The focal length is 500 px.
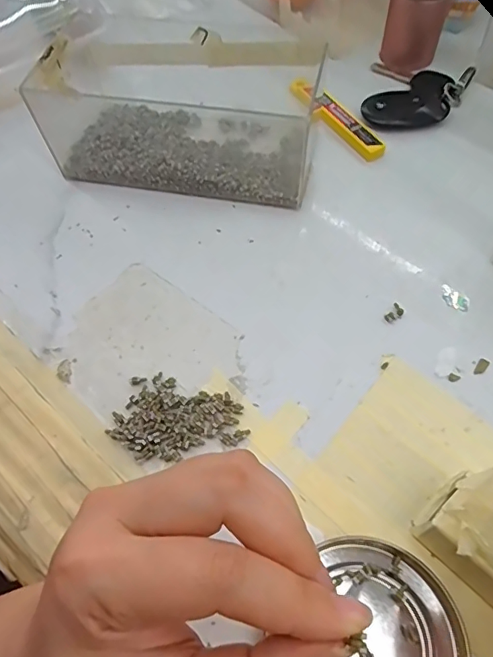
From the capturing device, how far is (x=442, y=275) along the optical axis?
0.302 meters

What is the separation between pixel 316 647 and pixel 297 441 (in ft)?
0.400

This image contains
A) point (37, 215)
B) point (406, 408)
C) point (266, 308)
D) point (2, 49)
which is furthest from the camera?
point (2, 49)

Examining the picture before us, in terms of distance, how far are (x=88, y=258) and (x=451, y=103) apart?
293 mm

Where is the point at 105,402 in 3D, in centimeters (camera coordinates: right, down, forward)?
(-7.6, 4.0, 26.8)

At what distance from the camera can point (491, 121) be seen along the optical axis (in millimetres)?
371

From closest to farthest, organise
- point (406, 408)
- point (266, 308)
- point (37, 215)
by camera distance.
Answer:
point (406, 408) → point (266, 308) → point (37, 215)

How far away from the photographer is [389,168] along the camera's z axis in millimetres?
354

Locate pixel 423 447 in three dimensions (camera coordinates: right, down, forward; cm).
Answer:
(8.9, 6.0, 24.9)

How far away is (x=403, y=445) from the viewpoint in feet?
0.822

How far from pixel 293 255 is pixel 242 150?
0.098 meters

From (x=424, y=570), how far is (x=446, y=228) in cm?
20.8

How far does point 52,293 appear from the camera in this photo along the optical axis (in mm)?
308

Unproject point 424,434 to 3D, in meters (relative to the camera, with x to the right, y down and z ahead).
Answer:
(0.090, 0.054, 0.253)

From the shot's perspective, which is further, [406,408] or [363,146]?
[363,146]

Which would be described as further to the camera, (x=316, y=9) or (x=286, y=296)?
(x=316, y=9)

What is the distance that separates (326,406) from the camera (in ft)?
0.860

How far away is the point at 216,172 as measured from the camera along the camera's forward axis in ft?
1.092

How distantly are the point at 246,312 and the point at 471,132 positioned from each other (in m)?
0.222

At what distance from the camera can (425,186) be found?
0.342 m

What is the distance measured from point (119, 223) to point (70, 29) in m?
0.166

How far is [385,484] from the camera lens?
0.242m
